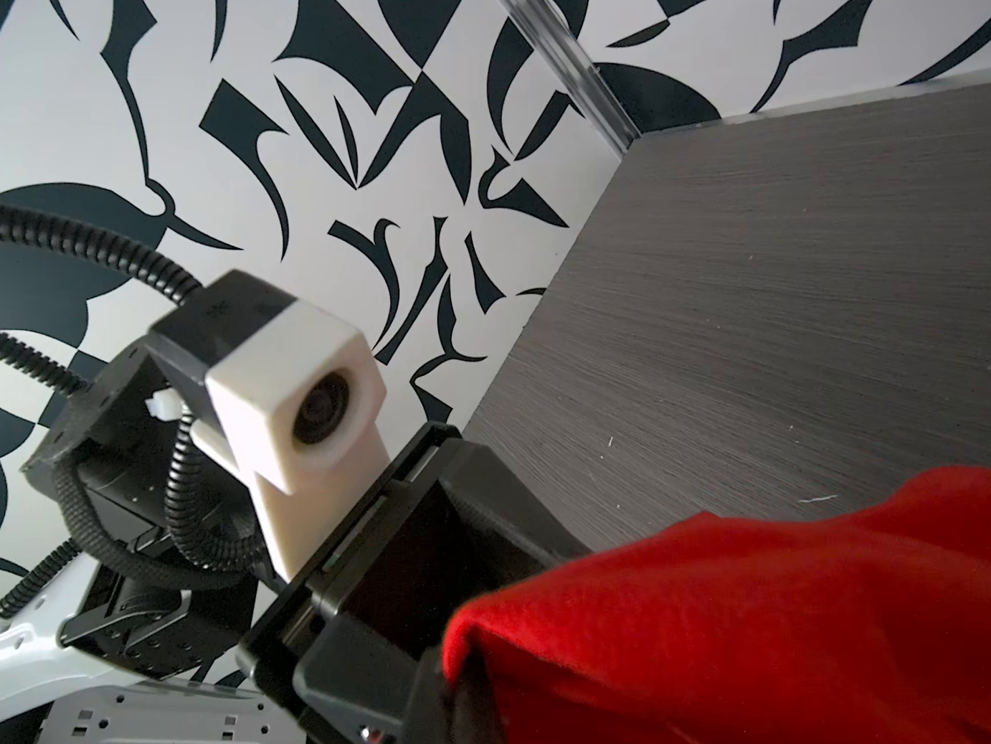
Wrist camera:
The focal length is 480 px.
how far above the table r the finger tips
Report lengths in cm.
32.6 cm.
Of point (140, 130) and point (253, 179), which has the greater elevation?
Point (140, 130).
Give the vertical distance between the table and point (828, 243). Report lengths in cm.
0.0 cm.
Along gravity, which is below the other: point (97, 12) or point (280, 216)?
Point (280, 216).
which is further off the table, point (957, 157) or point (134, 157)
Point (134, 157).
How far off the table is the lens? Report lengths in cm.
39.6 cm.
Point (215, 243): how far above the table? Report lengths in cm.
39.1 cm.
